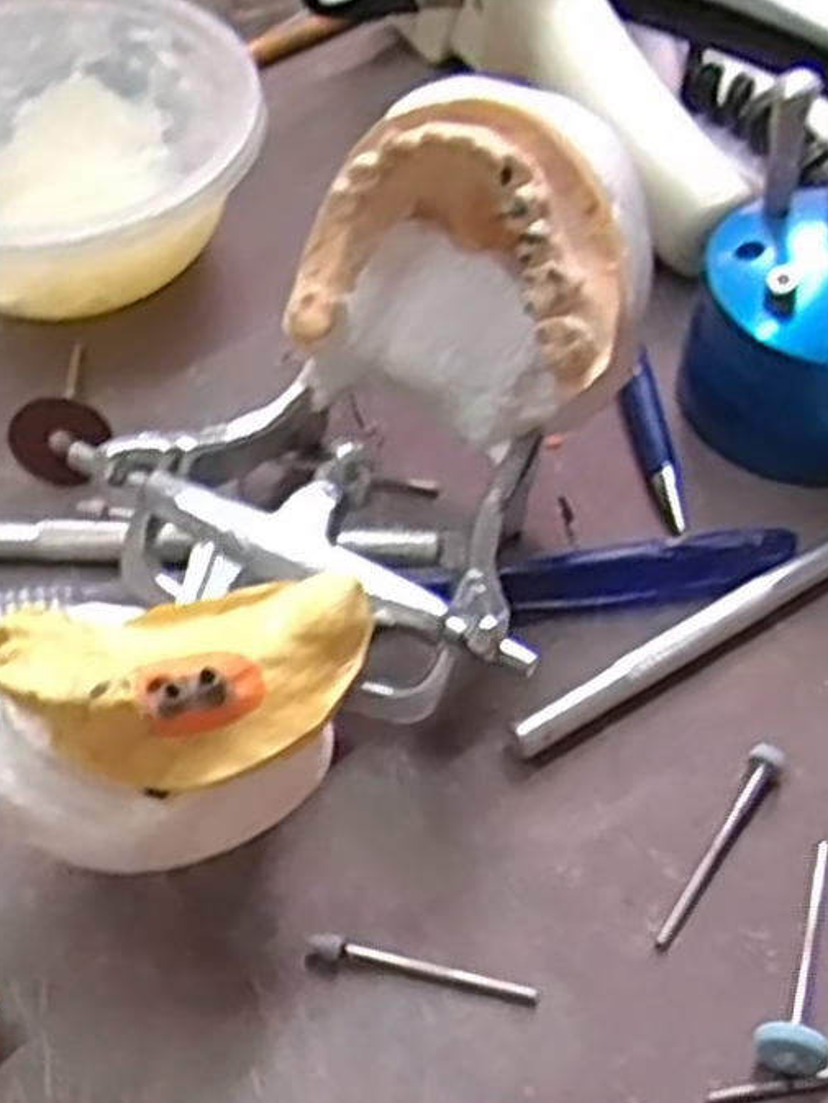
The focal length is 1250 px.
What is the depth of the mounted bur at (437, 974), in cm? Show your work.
Edges: (308, 946), (539, 993)
Real size ~ 4.3 cm
Size in the image = sqrt((539 - 308)**2 + (993 - 946)**2) = 236 px
Distance = focal length * real size / size in the image = 1250 * 4.3 / 236 = 22.8 cm
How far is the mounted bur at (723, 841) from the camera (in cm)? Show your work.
Edges: (771, 744), (664, 952)
Real size ~ 4.5 cm
Size in the image = sqrt((771 - 664)**2 + (952 - 744)**2) = 234 px
Distance = focal length * real size / size in the image = 1250 * 4.5 / 234 = 24.0 cm
